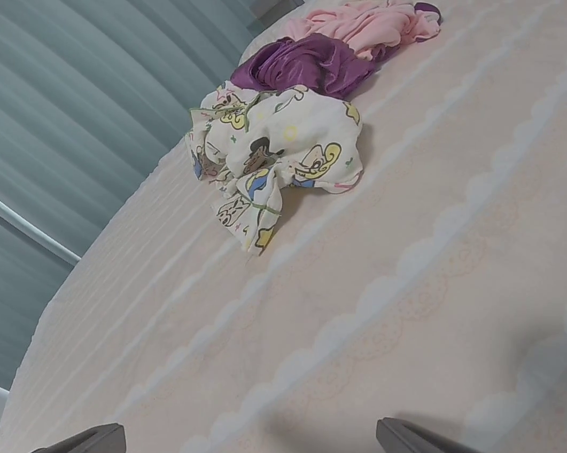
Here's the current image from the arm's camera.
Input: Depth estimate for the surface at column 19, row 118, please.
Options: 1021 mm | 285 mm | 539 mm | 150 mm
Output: 1021 mm
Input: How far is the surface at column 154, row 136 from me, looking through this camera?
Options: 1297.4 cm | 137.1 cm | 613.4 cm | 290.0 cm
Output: 137.1 cm
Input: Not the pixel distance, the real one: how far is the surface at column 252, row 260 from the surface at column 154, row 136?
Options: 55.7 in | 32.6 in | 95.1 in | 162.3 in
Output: 55.7 in
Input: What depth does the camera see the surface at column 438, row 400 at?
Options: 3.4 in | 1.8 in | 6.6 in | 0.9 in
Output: 3.4 in
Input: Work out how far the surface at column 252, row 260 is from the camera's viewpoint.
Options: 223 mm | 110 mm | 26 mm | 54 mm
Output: 223 mm
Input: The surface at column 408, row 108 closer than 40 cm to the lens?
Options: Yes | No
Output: Yes
